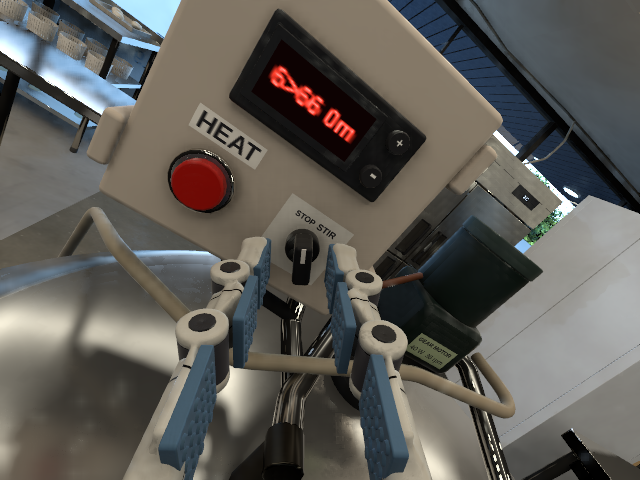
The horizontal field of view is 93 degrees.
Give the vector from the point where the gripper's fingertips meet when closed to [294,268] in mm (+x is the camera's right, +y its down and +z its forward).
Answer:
(-2, -4, 10)

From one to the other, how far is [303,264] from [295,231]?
0.082 feet

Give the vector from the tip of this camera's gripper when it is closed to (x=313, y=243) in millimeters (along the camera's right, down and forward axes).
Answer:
(7, -16, 24)

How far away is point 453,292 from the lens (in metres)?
0.253

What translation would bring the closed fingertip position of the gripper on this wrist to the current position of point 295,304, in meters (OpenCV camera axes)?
(-0.009, 0.031, 0.097)

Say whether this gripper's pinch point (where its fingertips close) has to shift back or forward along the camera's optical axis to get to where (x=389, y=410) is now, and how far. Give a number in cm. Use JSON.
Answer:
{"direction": "back", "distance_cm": 6.6}

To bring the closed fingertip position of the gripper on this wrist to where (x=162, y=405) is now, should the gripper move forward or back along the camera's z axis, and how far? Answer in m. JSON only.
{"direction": "back", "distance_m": 0.065}

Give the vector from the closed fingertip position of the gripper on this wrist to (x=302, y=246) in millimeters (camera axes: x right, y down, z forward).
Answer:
(2, -15, 7)

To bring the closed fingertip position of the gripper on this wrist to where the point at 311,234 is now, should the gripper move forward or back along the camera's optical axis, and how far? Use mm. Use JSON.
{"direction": "forward", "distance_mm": 26}

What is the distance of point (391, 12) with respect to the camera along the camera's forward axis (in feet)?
0.421

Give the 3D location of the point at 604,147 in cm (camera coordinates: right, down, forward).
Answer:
(247.0, -80.3, 265.6)

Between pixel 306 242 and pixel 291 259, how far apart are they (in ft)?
0.071

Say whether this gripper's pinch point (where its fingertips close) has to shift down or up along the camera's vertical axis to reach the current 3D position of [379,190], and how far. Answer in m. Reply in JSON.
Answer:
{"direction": "up", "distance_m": 0.044}

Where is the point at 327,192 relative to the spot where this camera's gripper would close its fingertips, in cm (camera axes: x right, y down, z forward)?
(1.4, -4.3, 2.3)

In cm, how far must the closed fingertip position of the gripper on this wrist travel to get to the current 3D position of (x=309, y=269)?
1.3

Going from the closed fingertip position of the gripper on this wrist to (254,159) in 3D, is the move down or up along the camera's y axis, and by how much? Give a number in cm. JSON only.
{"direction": "up", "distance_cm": 5.8}

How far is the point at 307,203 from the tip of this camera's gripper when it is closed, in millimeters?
45

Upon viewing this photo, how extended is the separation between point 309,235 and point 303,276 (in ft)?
0.071

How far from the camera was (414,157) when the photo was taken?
0.155 metres

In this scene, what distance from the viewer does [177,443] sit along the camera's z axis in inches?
2.41
